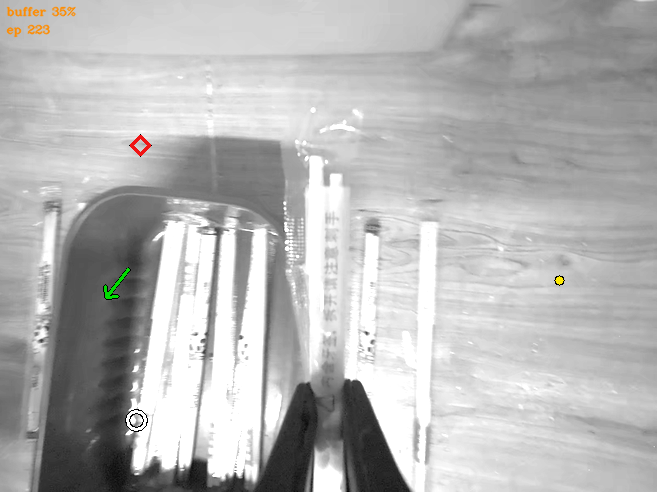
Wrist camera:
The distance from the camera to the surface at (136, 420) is 239 millimetres.
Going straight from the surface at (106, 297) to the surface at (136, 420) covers 103 millimetres.
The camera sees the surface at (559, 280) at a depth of 214 millimetres.
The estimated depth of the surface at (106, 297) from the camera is 220 millimetres.
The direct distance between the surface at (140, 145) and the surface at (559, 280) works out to 374 millimetres.
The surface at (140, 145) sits 256 millimetres from the camera.
